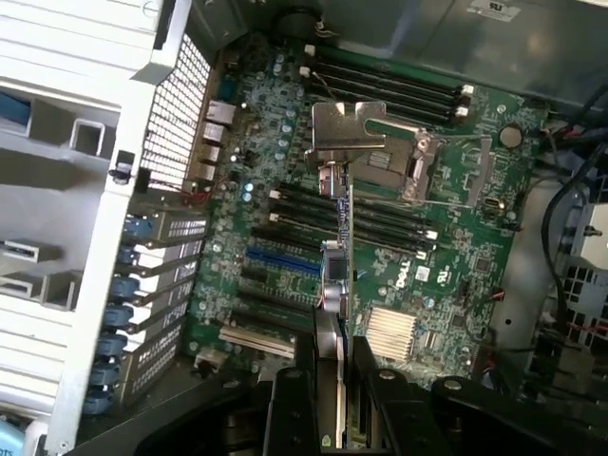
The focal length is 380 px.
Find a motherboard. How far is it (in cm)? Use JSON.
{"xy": [438, 214], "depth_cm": 35.0}
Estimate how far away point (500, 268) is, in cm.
35.0
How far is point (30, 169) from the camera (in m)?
0.330
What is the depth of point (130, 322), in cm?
25.7
